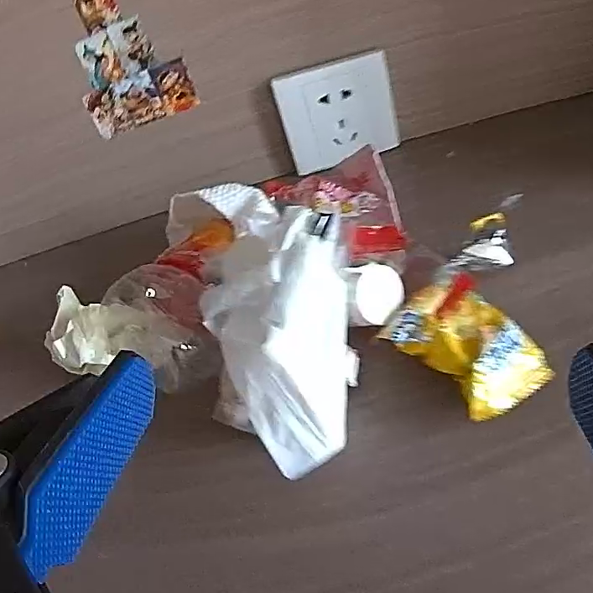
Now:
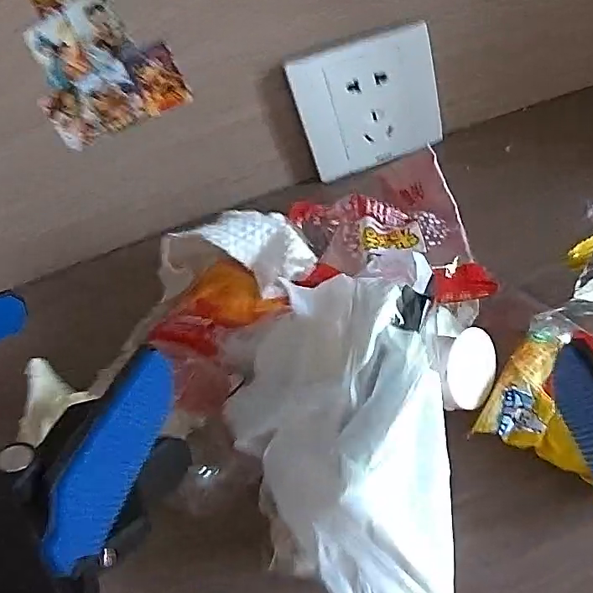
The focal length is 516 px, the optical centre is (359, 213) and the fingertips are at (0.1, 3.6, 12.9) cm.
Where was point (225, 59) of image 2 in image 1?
[226, 74]
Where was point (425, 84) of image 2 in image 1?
[382, 100]
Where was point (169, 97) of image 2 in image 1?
[182, 101]
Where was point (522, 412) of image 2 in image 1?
[413, 326]
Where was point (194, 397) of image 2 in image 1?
[181, 303]
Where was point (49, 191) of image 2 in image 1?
[84, 170]
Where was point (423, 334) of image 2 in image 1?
[323, 238]
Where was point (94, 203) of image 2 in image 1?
[119, 181]
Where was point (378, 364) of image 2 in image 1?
[291, 254]
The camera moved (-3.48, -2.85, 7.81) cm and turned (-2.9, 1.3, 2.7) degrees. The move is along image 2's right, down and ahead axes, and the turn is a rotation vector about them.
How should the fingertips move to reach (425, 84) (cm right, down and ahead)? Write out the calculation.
In image 1: (382, 100)
Lens distortion: small
With the camera's turn undone = (382, 100) rotated by (2.9, -1.3, -2.7) degrees = (364, 72)
Disparity in x = 364 − 425 = -61 px
Pixels from centre = 364 − 359 = 5 px
Depth = (focal length × move right − pixels from centre × move ahead) / disparity = (516 × (-3.48) − 5 × 7.81) / (-61) = (-1795.68 − 39.05) / (-61) = -1834.73 / (-61) = 30.1 cm
Right of the camera ≈ 4.0 cm
Down from the camera ≈ -7.8 cm
From the fingertips = (right, down, depth) − fingertips = (4.0, -7.8, 30.1) − (0.1, 3.6, 12.9) = (3.9, -11.4, 17.2) cm
Between the fingers? no
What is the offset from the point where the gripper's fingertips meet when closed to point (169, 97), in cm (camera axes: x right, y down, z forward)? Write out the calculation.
In image 1: (182, 101)
Lens distortion: noticeable, but triangulation still works here
With the camera's turn undone = (182, 101) rotated by (2.9, -1.3, -2.7) degrees = (161, 81)
Disparity in y = 81 − 97 = -16 px
Pixels from centre = 81 − 213 = -132 px
Depth = (focal length × move down − pixels from centre × move ahead) / disparity = (516 × (-2.85) − (-132) × 7.81) / (-16) = (-1470.6 − (-1030.92)) / (-16) = -439.68 / (-16) = 27.5 cm
Right of the camera ≈ -10.9 cm
Down from the camera ≈ -6.6 cm
From the fingertips = (right, down, depth) − fingertips = (-10.9, -6.6, 27.5) − (0.1, 3.6, 12.9) = (-11.0, -10.2, 14.6) cm
Between the fingers? no
